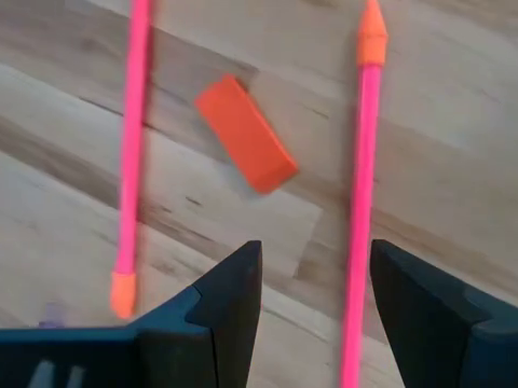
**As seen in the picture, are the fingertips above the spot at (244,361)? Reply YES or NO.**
YES

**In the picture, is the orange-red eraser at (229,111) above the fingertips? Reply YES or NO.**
YES

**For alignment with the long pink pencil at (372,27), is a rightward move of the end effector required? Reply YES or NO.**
YES

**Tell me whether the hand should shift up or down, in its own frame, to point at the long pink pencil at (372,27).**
up

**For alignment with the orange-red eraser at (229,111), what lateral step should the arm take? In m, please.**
0.036 meters left

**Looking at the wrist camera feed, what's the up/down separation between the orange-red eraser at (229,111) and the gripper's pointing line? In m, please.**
0.037 meters up

